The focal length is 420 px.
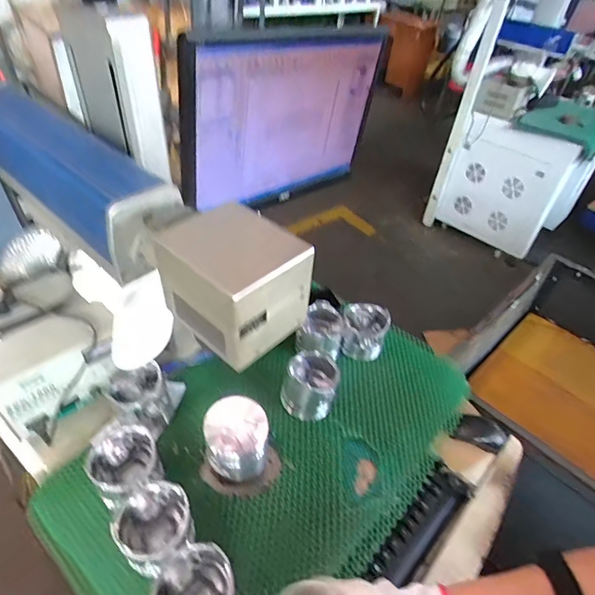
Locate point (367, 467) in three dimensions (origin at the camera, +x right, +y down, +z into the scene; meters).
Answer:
(0.113, 0.274, 0.674)

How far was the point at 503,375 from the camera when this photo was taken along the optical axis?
47.04 inches

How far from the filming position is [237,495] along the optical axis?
624mm

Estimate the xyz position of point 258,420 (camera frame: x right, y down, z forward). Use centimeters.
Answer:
(-5.7, 17.8, 60.5)

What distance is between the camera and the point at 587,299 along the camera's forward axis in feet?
4.161

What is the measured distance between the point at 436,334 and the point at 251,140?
60.50 inches

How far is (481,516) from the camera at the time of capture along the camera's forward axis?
27.16 inches

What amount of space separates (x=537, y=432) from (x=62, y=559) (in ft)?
3.618

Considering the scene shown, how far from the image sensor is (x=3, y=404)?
0.612 m

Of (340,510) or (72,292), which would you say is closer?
(340,510)

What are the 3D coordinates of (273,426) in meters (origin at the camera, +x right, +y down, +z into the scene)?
(-0.040, 0.217, 0.702)

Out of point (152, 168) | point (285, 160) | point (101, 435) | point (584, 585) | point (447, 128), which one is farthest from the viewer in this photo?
point (447, 128)

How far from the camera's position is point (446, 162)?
2.457m

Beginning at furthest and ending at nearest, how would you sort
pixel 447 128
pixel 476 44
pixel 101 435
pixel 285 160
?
1. pixel 447 128
2. pixel 476 44
3. pixel 285 160
4. pixel 101 435

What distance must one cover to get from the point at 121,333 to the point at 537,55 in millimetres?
2128

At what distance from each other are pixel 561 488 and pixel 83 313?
3.081 feet

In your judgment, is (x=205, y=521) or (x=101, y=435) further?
(x=101, y=435)

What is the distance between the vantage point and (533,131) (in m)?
1.894

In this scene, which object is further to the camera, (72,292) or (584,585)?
(72,292)

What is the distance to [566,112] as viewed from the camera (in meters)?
1.913

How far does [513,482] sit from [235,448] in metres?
0.517

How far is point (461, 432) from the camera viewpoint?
77.5 cm

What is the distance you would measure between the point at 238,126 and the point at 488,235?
212.4 centimetres
